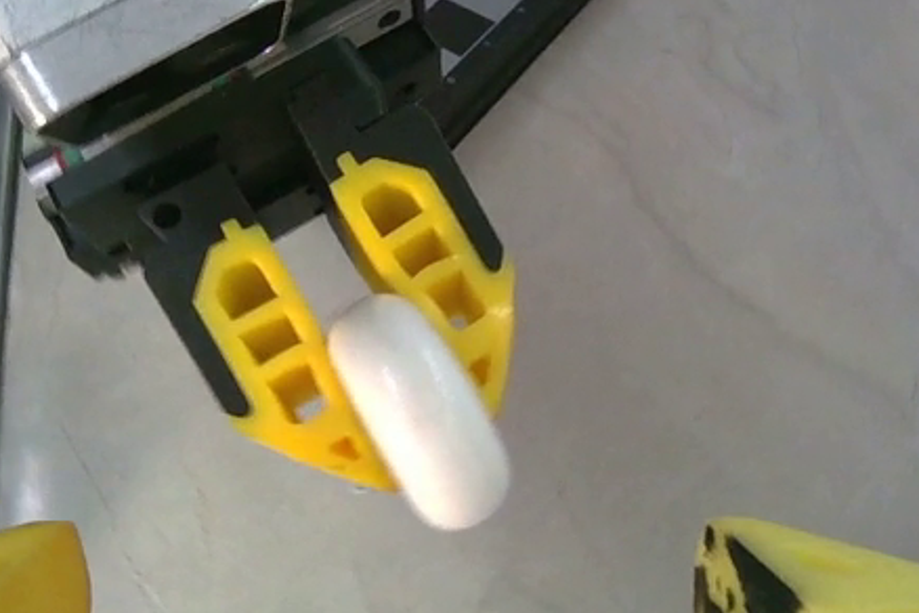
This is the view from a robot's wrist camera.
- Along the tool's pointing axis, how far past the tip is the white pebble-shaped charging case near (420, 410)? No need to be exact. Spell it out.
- Fifty millimetres
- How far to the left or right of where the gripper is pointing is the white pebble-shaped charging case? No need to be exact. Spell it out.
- Six millimetres right
